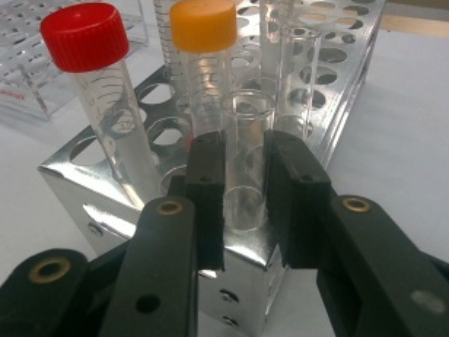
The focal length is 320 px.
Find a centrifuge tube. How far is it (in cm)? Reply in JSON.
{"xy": [83, 31], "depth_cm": 7.8}
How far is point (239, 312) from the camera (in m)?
0.13
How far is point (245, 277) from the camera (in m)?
0.11
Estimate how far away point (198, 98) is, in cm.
10.0
